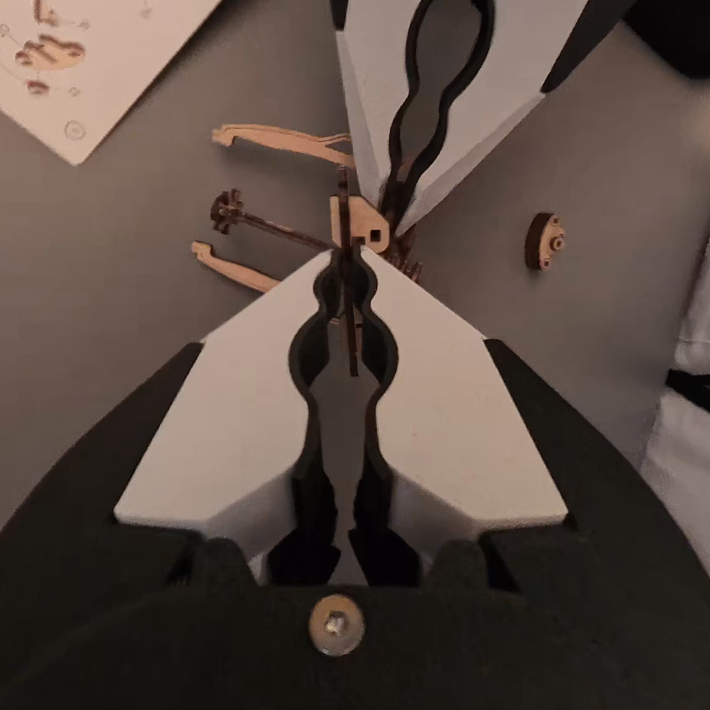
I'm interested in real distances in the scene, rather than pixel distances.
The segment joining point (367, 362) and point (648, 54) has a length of 279 mm.
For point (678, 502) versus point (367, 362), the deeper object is point (678, 502).
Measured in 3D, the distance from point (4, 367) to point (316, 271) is 143 mm.
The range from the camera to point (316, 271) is 118 mm.
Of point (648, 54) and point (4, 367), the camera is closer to point (4, 367).
